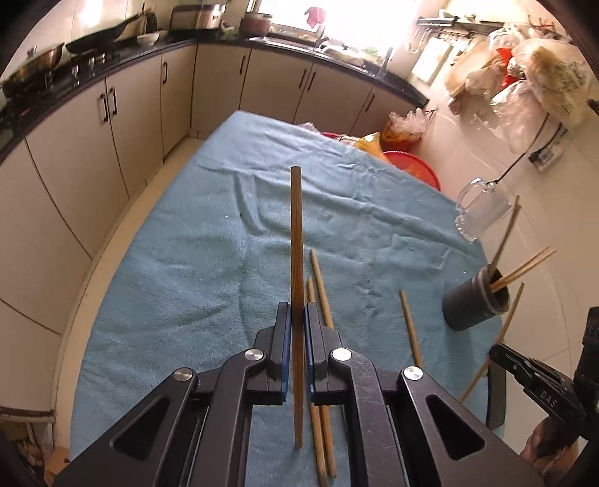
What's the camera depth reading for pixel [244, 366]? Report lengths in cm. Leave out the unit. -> 6.7
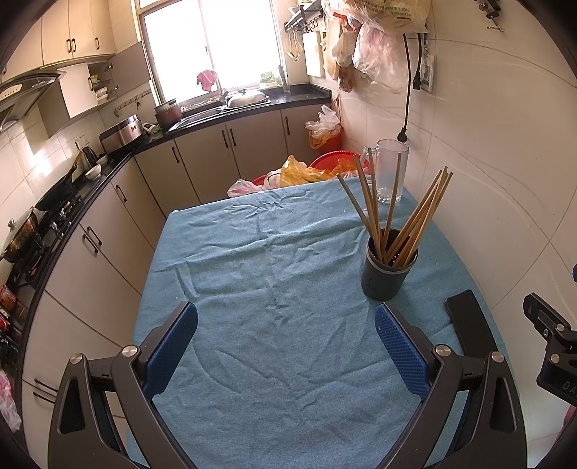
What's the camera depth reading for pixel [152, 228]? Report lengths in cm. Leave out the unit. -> 145.8
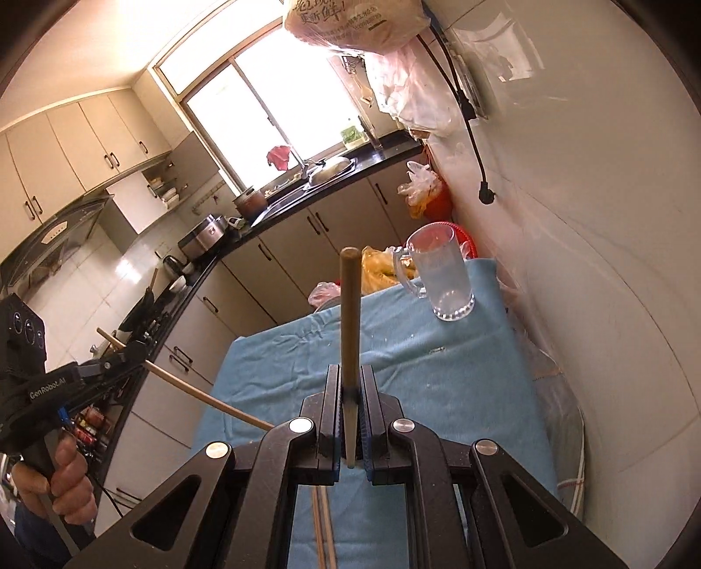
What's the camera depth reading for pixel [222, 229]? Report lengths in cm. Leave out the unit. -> 171.4
